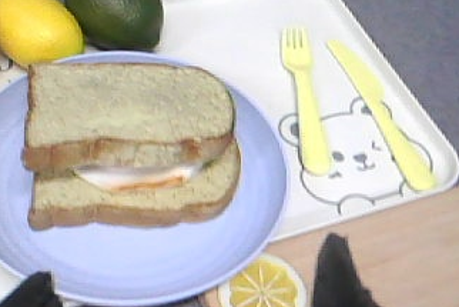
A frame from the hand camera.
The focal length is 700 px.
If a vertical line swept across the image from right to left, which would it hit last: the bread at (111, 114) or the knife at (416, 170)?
the bread
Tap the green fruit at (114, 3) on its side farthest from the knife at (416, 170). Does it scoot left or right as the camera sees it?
right
